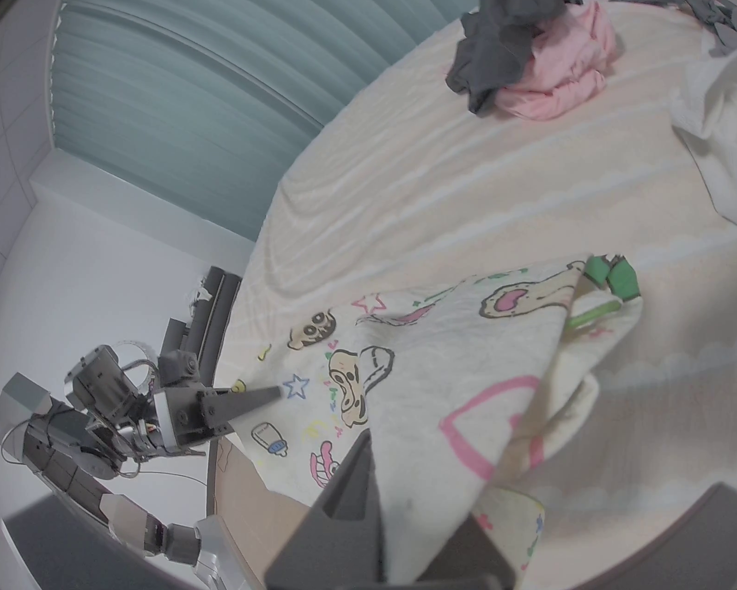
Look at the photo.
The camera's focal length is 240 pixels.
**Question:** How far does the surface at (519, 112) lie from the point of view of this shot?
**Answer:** About 21.5 centimetres.

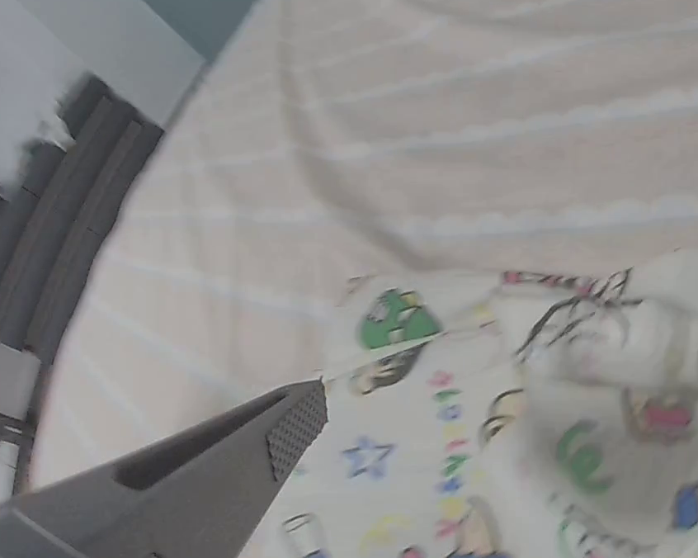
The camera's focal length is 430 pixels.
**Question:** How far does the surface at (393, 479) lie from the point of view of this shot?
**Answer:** About 20.3 centimetres.

